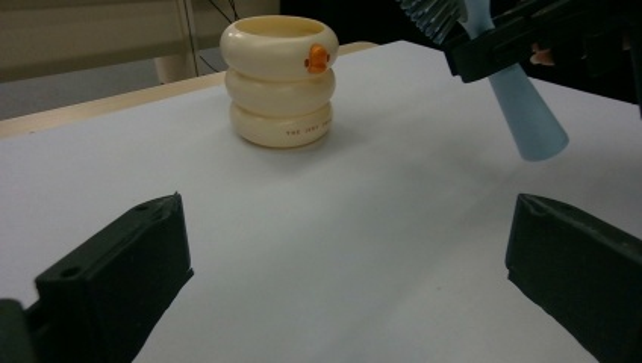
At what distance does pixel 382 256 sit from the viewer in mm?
223

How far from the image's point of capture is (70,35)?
4.297 feet

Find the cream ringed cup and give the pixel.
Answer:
[279, 79]

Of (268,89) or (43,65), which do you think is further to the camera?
(43,65)

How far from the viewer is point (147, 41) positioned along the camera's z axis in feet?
4.89

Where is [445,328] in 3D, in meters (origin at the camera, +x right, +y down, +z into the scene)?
(0.070, 0.083, 0.184)

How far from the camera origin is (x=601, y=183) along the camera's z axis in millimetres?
305

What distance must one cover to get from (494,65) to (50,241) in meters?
0.30

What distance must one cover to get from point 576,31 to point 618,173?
8.52 inches

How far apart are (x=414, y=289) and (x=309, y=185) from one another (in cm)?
12.0

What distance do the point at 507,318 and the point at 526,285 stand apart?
134 mm

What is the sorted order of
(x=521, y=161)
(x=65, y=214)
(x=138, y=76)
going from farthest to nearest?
1. (x=138, y=76)
2. (x=521, y=161)
3. (x=65, y=214)

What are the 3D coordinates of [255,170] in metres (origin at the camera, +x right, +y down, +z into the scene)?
(-0.058, -0.010, 0.292)

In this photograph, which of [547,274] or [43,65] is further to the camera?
[43,65]

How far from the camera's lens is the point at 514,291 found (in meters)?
0.21

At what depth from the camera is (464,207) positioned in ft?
0.88

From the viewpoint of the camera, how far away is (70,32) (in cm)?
130.6

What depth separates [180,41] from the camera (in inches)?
62.41
